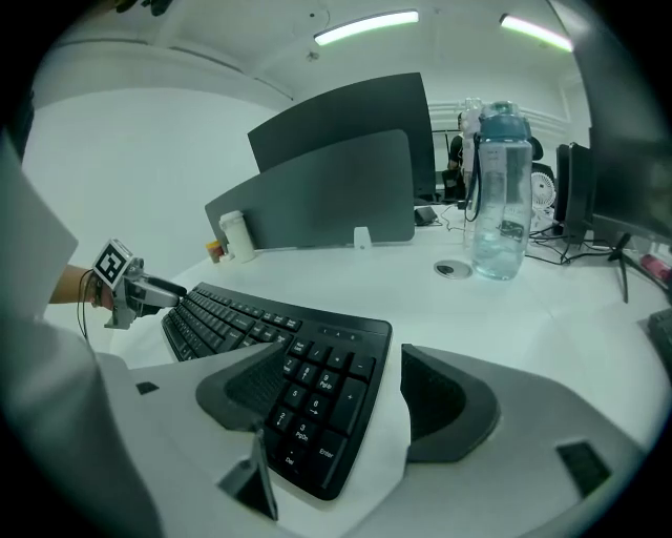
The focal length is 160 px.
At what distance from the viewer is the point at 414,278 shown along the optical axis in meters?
0.243

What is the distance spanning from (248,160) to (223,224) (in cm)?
156.0

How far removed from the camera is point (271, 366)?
0.073m

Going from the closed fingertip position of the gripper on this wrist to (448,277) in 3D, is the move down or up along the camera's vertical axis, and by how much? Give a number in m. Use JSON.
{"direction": "up", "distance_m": 0.036}

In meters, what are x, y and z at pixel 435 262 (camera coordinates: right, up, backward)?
(0.185, 0.010, -0.273)

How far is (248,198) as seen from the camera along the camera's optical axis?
0.452 meters

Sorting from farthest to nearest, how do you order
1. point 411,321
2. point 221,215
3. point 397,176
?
point 221,215 → point 397,176 → point 411,321

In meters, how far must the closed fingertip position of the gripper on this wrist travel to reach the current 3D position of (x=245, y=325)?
0.121

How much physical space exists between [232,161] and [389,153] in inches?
69.06

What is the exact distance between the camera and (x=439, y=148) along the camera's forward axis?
2225 millimetres

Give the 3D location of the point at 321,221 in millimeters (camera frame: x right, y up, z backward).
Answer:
(-41, 119, -399)

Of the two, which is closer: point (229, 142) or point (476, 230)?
point (476, 230)

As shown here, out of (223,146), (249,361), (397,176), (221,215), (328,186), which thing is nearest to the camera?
(249,361)

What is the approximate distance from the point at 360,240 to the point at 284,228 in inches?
9.32

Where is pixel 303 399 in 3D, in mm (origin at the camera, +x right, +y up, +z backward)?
(-24, -94, -92)

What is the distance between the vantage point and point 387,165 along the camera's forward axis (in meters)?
0.279

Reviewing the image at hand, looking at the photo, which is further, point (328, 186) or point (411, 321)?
point (328, 186)

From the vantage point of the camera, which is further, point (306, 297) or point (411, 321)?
point (306, 297)

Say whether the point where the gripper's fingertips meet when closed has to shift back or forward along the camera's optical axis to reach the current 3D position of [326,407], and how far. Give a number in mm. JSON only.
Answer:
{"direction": "back", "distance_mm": 21}

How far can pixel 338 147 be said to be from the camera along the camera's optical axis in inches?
11.59

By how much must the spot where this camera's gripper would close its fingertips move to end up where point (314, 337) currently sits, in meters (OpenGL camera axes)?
(-0.014, -0.012, -0.033)

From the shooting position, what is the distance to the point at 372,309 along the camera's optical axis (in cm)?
20.6

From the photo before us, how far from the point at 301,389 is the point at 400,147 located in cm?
38.7

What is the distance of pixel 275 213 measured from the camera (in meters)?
0.443

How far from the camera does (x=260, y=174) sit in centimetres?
39.5

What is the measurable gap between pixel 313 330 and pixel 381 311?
3.78 inches

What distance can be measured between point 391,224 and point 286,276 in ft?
0.860
